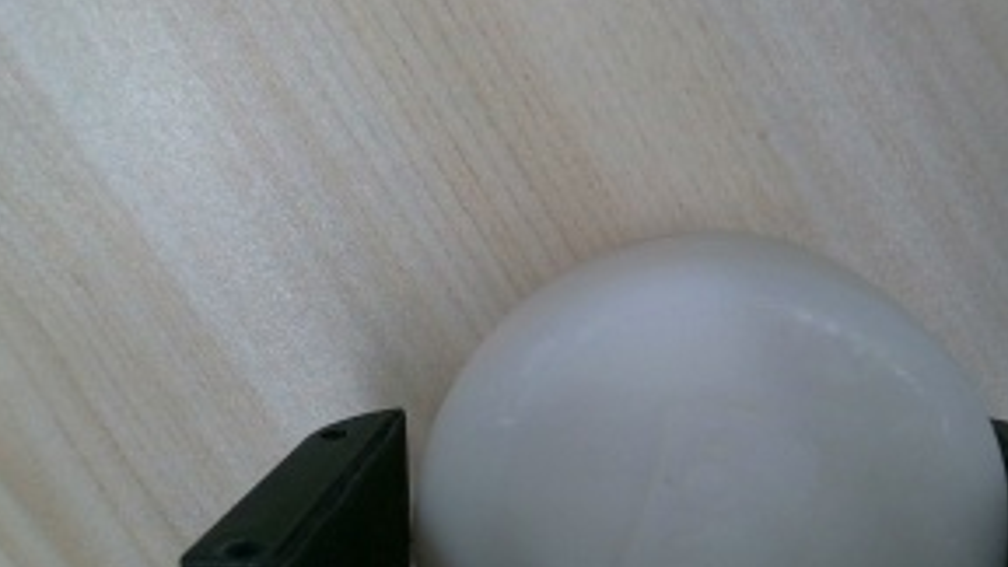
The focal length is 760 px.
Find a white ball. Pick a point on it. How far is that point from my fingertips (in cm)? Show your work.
Where the fingertips would meet: pixel (660, 442), depth ~ 11.2 cm
White ball: pixel (712, 502), depth ~ 7.0 cm
Forward = object depth - fingertip depth = 7.0 - 11.2 = -4.2 cm
Right of the fingertips ~ 0.1 cm
Down from the fingertips ~ 0.3 cm
Distance = sqrt(forward**2 + right**2 + down**2) = sqrt((-4.2)**2 + 0.1**2 + 0.3**2) = 4.2 cm
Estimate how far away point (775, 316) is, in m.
0.069
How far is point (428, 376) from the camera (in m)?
0.110
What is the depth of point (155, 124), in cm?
10.2
